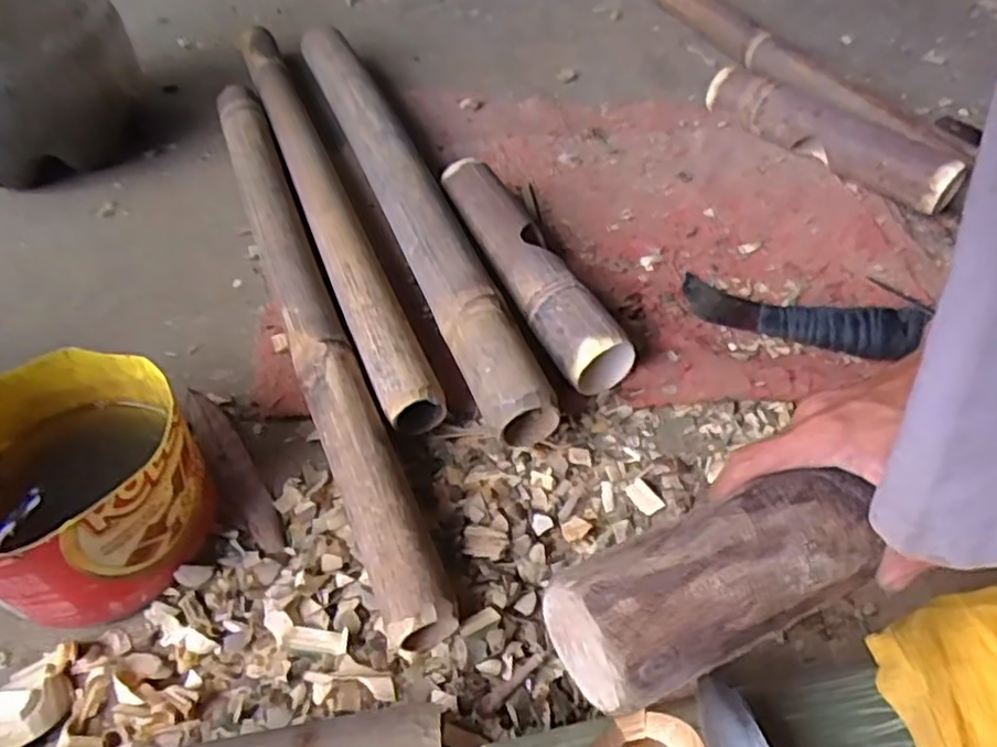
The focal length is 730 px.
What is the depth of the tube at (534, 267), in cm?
63.2
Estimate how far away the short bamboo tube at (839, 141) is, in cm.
77.3
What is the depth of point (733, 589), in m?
0.310
